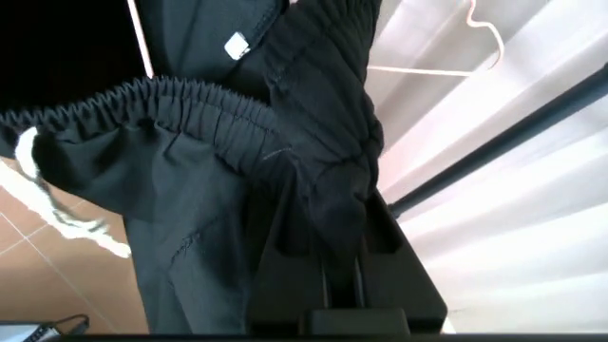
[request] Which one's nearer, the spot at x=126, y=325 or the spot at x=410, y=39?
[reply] The spot at x=410, y=39
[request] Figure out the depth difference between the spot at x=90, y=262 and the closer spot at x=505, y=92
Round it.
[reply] Approx. 0.34 m
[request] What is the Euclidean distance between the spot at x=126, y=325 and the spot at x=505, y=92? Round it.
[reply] Approx. 1.27 m
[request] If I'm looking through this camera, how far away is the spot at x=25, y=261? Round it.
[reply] Approx. 0.96 m
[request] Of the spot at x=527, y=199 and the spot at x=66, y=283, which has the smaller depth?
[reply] The spot at x=527, y=199
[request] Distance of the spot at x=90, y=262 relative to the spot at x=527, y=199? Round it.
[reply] Approx. 1.35 m
